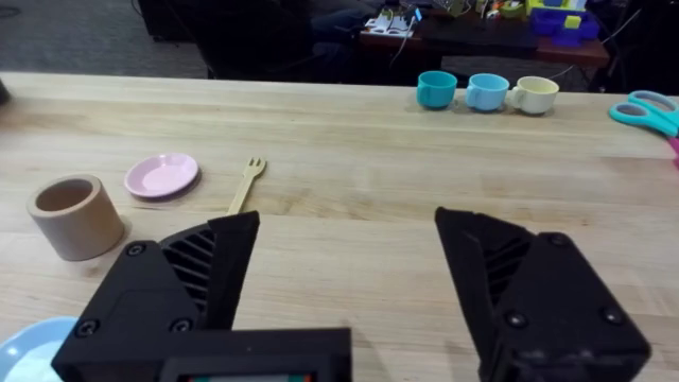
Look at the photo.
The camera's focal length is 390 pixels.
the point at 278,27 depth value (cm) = 117.8
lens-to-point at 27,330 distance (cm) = 29.3
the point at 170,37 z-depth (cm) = 292.3
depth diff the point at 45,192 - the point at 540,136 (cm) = -16.9
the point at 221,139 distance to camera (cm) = 51.8
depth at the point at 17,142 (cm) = 51.4
